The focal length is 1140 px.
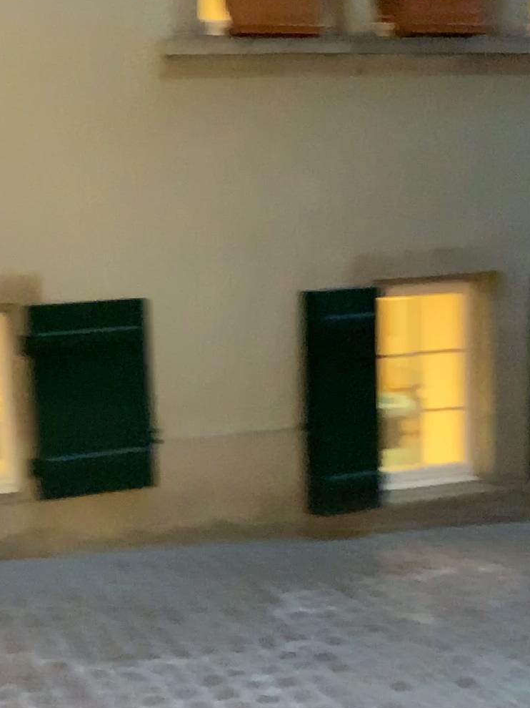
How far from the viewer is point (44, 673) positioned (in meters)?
3.46

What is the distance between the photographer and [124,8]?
481 centimetres

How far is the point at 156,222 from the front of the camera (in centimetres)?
498

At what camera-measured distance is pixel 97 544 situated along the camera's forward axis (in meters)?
4.86

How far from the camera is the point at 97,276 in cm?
490

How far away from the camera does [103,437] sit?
4.89 meters

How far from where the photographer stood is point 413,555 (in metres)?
4.95

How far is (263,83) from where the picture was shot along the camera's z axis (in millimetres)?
5082
